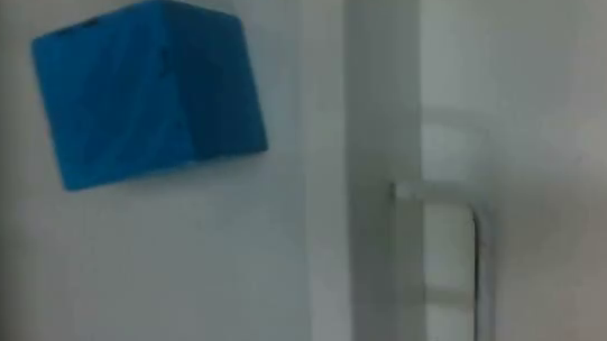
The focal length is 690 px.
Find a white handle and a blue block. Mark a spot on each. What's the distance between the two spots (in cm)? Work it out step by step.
White handle: at (424, 192), depth: about 23.1 cm
Blue block: at (148, 88), depth: about 21.1 cm
Gap across the image: about 9.2 cm
Depth gap = 23.1 - 21.1 = 2.0 cm
Total distance = sqrt(gap across the image^2 + depth gap^2) = sqrt(9.2^2 + 2.0^2) = 9.4 cm
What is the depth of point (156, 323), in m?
0.29
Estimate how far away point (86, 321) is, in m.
0.31
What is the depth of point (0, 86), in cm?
26.4
